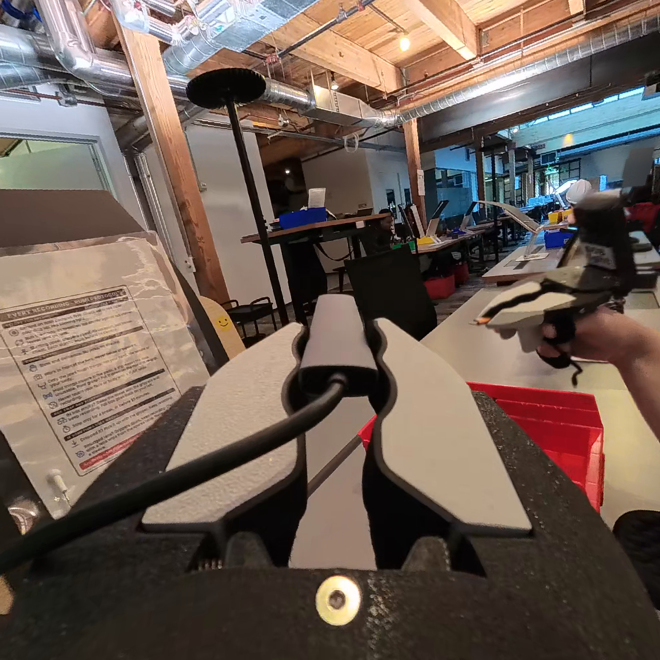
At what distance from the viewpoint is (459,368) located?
998mm

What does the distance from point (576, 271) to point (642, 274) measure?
135.3 cm

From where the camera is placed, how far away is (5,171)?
3686 mm

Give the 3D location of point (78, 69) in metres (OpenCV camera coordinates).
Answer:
(-1.701, -1.753, 2.631)

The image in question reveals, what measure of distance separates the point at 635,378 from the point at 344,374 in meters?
0.451

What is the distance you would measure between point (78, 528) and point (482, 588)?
64 millimetres

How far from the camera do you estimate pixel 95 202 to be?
52.9 cm

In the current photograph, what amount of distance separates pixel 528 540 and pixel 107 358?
446 millimetres

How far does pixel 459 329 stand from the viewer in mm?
1353

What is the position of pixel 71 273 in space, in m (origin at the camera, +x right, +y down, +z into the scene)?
(-0.281, -0.058, 0.409)

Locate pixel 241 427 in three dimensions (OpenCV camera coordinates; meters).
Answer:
(-0.020, 0.023, 0.081)

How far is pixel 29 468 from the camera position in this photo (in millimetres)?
331

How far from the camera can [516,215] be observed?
227.6cm

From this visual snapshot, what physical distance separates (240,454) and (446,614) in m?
0.041

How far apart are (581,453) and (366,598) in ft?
2.059

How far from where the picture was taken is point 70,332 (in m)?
0.389

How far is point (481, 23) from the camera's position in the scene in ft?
16.445

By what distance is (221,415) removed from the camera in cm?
8.5
